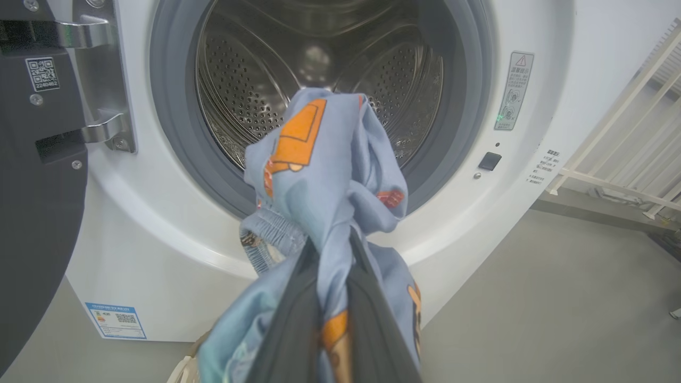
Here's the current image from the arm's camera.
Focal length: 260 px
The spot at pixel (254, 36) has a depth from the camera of 18.7 in.
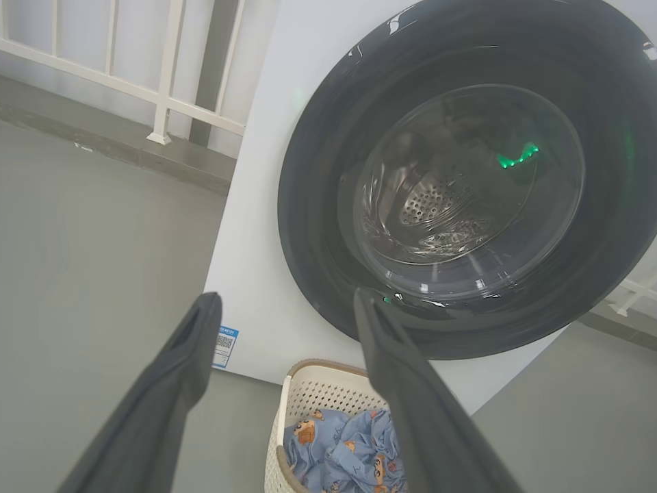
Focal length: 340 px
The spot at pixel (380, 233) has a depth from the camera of 19.7 in.
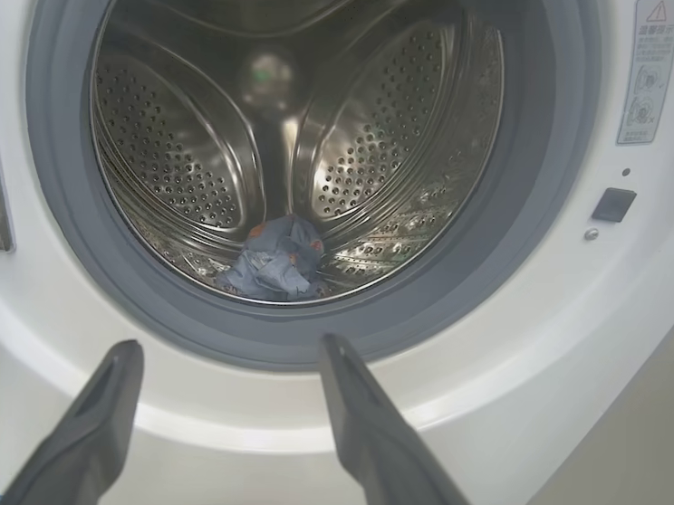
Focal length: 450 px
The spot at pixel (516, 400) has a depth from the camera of 15.1 in.
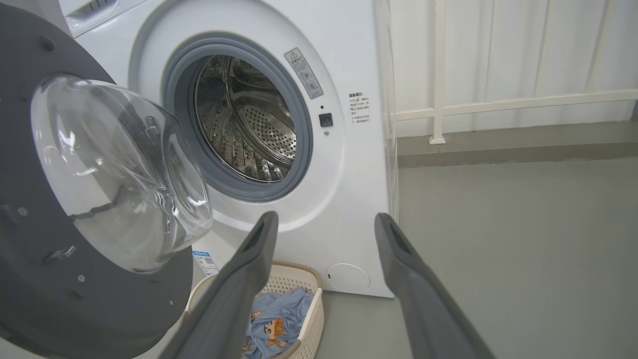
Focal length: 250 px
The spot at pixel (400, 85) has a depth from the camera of 42.9 in.
